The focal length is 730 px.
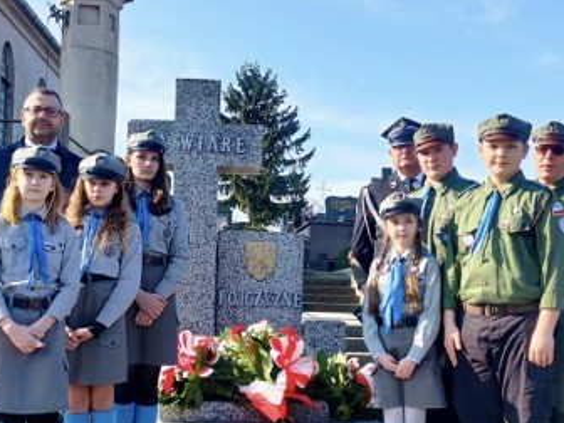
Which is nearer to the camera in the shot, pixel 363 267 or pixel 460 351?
pixel 460 351

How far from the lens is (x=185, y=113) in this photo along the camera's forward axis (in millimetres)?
6669

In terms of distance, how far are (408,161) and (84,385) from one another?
2314mm

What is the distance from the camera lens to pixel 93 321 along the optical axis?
3.73 m

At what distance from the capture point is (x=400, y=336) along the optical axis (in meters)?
3.76

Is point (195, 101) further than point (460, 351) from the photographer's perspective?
Yes

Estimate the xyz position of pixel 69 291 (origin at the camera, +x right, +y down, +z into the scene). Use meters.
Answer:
(-1.02, 0.39, 3.52)

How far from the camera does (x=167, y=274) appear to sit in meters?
4.22

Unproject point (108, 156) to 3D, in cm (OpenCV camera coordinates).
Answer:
(-92, -29, 392)

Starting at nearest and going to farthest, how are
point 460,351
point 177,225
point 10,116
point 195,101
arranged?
point 460,351, point 177,225, point 195,101, point 10,116

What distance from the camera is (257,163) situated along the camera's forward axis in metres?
6.69

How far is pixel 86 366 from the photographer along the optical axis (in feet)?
12.0

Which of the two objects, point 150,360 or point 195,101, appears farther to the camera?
point 195,101

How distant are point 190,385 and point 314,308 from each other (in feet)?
30.5

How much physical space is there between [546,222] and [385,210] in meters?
0.83

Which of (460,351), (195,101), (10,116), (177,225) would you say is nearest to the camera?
(460,351)

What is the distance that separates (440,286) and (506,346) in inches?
18.5

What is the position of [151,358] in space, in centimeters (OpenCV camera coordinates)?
(-74, 83, 410)

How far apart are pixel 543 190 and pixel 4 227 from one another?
8.63ft

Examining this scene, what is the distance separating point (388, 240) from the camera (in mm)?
4032

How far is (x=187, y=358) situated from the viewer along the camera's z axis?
4553 millimetres

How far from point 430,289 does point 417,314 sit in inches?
5.8

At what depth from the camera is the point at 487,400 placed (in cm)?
355
